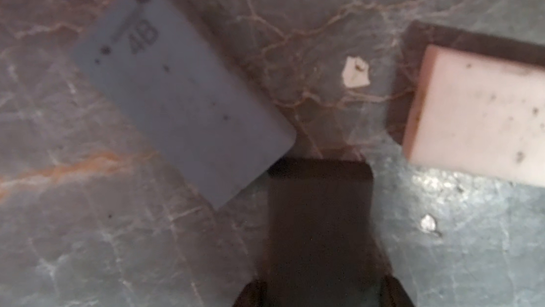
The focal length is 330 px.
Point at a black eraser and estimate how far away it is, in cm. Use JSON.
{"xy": [319, 224], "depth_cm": 7.9}
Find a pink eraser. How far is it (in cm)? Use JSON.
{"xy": [518, 120], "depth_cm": 7.1}
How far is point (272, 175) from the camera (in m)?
0.077
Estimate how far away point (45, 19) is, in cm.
7.5
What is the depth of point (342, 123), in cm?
8.2
